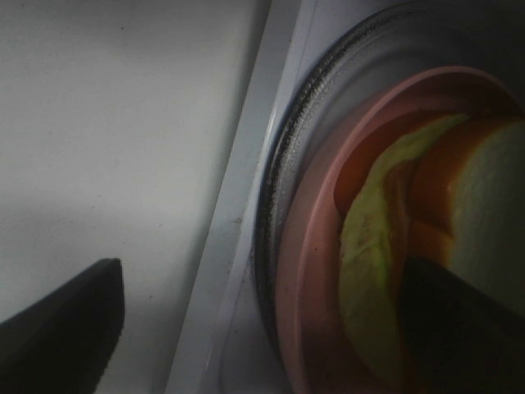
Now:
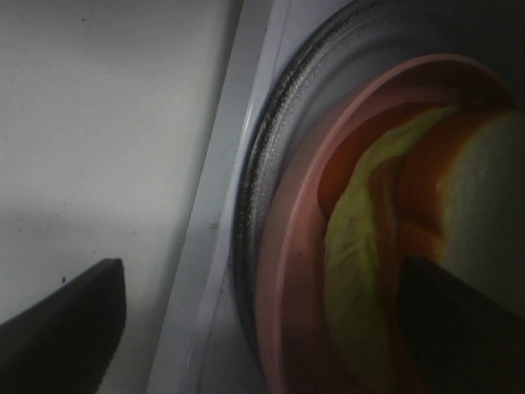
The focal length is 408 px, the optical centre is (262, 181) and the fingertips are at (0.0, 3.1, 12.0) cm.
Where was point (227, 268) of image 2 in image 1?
[249, 260]
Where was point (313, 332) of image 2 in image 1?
[328, 323]
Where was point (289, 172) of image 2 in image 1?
[310, 172]
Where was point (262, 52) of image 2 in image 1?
[287, 61]
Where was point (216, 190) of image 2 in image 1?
[240, 187]
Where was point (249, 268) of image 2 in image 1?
[269, 260]
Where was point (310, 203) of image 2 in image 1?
[328, 201]
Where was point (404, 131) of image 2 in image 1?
[418, 136]
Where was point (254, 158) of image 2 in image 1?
[277, 159]
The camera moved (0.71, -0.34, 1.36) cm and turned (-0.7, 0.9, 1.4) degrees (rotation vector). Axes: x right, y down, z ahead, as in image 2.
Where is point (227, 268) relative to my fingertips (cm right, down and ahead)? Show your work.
Match in image 1: (249, 260)
Lens distortion: small
Corrected for the turn = (249, 260) rotated by (0.7, -0.9, -1.4) degrees = (244, 255)
Disparity in x = 244 - 227 = 17 px
Pixels from centre = 244 - 262 = -18 px
Depth = (focal length * move right - pixels from centre * move ahead) / disparity = (408 * 0.71 - (-18) * 1.36) / 17 = (289.68 - (-24.48)) / 17 = 314.16 / 17 = 18.5 cm
Right of the camera = (x - centre x) * depth / focal length = (227 - 262) * 18.5 / 408 = -1.6 cm
Down from the camera = (y - centre y) * depth / focal length = (268 - 181) * 18.5 / 408 = 3.9 cm
From the fingertips = (right, down, depth) - fingertips = (-1.6, 3.9, 18.5) - (0.0, 3.1, 12.0) = (-1.6, 0.8, 6.5) cm
If I closed now, would that point be between the fingertips? no
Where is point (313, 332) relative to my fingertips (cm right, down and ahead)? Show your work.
Match in image 1: (328, 323)
Lens distortion: small
Corrected for the turn = (328, 323) rotated by (0.7, -0.9, -1.4) degrees = (325, 316)
Disparity in y = 316 - 332 = -16 px
Pixels from centre = 316 - 181 = 135 px
Depth = (focal length * move down - pixels from centre * move ahead) / disparity = (408 * (-0.34) - 135 * 1.36) / (-16) = (-138.72 - 183.6) / (-16) = -322.32 / (-16) = 20.1 cm
Right of the camera = (x - centre x) * depth / focal length = (313 - 262) * 20.1 / 408 = 2.5 cm
Down from the camera = (y - centre y) * depth / focal length = (332 - 181) * 20.1 / 408 = 7.4 cm
From the fingertips = (right, down, depth) - fingertips = (2.5, 7.4, 20.1) - (0.0, 3.1, 12.0) = (2.5, 4.3, 8.1) cm
If I closed now, would that point be between the fingertips? no
